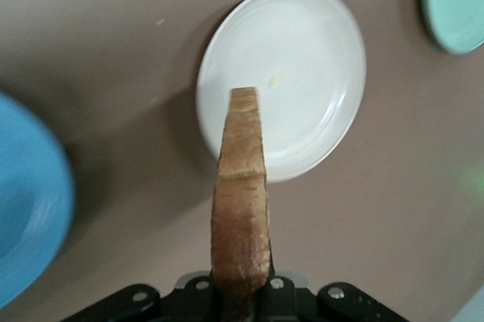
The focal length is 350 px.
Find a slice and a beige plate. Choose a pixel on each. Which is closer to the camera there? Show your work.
Slice: pixel (240, 202), depth ≈ 11.5 cm
Beige plate: pixel (283, 75), depth ≈ 36.1 cm
Comparison: 11.5 < 36.1
Closer: slice
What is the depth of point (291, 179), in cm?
42.3
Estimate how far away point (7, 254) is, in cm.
27.2
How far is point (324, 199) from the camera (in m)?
0.464
